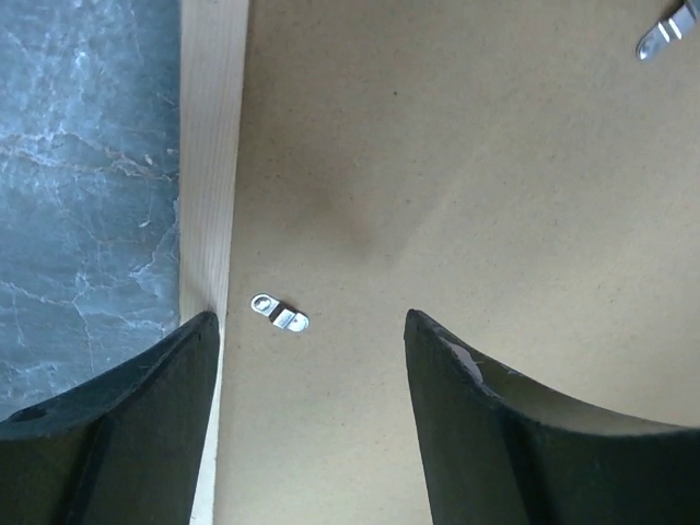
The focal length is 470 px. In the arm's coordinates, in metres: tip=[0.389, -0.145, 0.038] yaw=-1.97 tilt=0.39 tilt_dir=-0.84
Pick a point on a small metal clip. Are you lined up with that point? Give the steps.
Small metal clip: at (287, 319)
Spot straight below the gripper: (299, 286)
Offset right in the picture ~ -0.005 m
Offset up in the picture ~ -0.014 m
Picture right, in the arm's axes = (cos(yaw), sin(yaw)) = (cos(-1.97), sin(-1.97)) = (-0.389, -0.921)
Picture up, in the arm's axes = (-sin(yaw), cos(yaw)) = (0.921, -0.389)
Move = offset right * picture right + offset up * picture up = -0.005 * (-0.389, -0.921) + (-0.014) * (0.921, -0.389) = (-0.011, 0.010) m
Target = tip + move = (0.389, -0.145) + (-0.011, 0.010) = (0.378, -0.135) m
Length of the move = sqrt((-0.011)**2 + 0.010**2) = 0.015 m
Lined up (within 0.02 m)? 0.015 < 0.02, so yes
